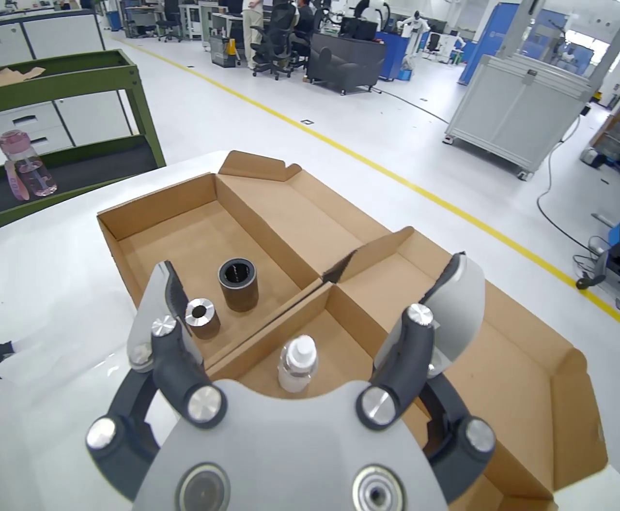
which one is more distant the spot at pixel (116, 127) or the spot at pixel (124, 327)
the spot at pixel (116, 127)
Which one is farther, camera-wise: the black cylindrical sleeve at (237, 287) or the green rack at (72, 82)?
the green rack
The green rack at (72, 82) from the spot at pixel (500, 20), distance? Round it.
around 6.2 m
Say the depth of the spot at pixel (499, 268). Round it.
around 1.3 m
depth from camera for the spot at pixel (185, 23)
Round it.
around 4.5 m
